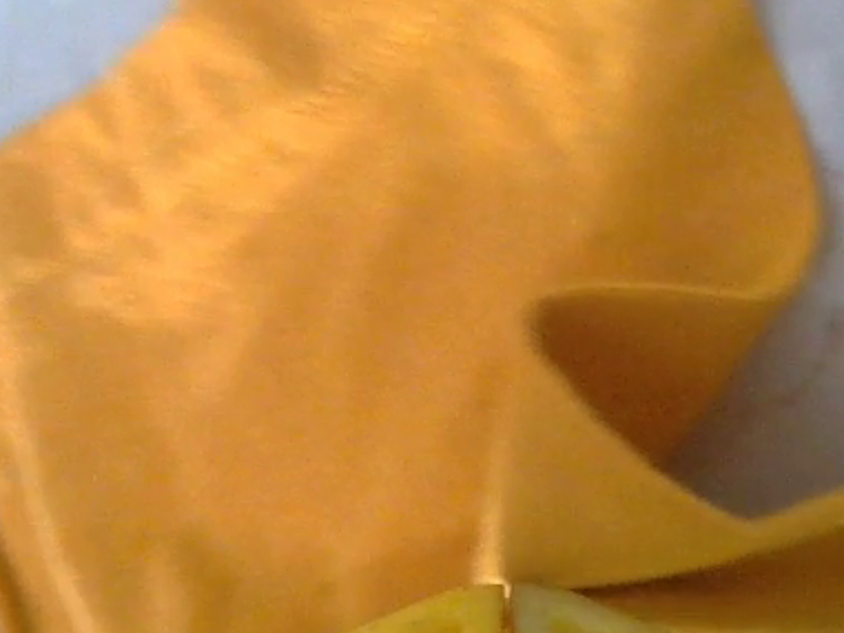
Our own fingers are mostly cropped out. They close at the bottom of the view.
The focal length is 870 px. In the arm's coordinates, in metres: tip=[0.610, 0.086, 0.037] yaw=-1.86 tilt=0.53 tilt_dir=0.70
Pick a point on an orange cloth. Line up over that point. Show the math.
Orange cloth: at (344, 293)
Where the gripper would land: (554, 572)
Gap right in the image: about -0.030 m
Gap up in the image: about 0.032 m
Image right, in the arm's axes = (cos(yaw), sin(yaw)) = (cos(-1.86), sin(-1.86)) = (-0.285, -0.958)
Image up, in the arm's axes = (-sin(yaw), cos(yaw)) = (0.958, -0.285)
Move = gap right * image right + gap up * image up = -0.030 * (-0.285, -0.958) + 0.032 * (0.958, -0.285) = (0.039, 0.020) m
Goal = tip + move = (0.610, 0.086) + (0.039, 0.020) = (0.649, 0.106) m
Length of the move = sqrt(0.039^2 + 0.020^2) = 0.044 m
Lined up before moving (within 0.02 m)? 0.044 >= 0.02, so no
